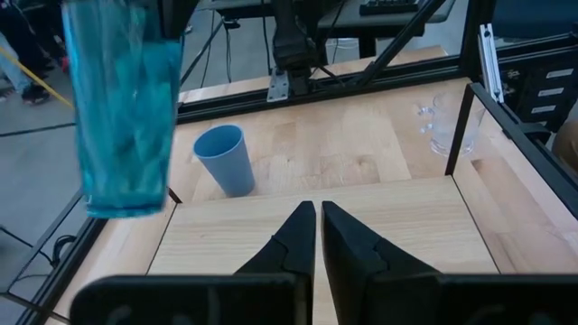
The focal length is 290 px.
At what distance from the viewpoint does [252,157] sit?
576 millimetres

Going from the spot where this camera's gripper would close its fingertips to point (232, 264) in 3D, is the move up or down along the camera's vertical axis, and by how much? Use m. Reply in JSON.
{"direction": "down", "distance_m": 0.102}

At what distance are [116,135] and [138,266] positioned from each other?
293 millimetres

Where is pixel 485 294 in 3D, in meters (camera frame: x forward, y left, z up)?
(0.035, -0.024, -0.016)

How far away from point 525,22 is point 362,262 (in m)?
1.837

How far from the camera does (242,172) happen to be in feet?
1.547

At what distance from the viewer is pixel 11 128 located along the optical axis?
130.13 inches

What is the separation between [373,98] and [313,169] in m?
0.239

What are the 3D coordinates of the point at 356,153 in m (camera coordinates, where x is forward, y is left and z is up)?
(0.521, -0.115, 0.021)

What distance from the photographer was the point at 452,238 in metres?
0.321

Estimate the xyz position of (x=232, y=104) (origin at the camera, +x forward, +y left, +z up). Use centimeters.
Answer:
(72.6, 14.6, 15.3)

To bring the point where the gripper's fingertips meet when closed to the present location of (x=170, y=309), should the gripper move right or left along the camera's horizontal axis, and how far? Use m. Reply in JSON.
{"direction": "left", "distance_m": 0.025}

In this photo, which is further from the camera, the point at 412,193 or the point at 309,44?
the point at 309,44

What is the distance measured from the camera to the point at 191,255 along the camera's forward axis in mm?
381

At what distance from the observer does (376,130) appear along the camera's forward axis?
557 mm

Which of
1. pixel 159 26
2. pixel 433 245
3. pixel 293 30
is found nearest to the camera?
pixel 159 26

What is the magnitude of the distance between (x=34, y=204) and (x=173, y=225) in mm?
2444

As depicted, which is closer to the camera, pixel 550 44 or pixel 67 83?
pixel 550 44

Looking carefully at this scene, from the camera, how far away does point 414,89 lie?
0.629 m

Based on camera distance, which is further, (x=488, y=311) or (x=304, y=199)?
(x=304, y=199)

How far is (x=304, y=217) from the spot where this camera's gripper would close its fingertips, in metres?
0.021

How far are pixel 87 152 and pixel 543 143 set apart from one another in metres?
0.596

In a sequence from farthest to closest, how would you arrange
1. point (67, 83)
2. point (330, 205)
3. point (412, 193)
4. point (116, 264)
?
point (67, 83) > point (116, 264) > point (412, 193) > point (330, 205)

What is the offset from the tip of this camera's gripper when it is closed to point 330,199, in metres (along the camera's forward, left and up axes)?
(0.291, -0.043, -0.028)

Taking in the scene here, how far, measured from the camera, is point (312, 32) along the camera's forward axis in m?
0.862

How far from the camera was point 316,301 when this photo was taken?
0.993ft

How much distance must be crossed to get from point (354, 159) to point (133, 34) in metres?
0.384
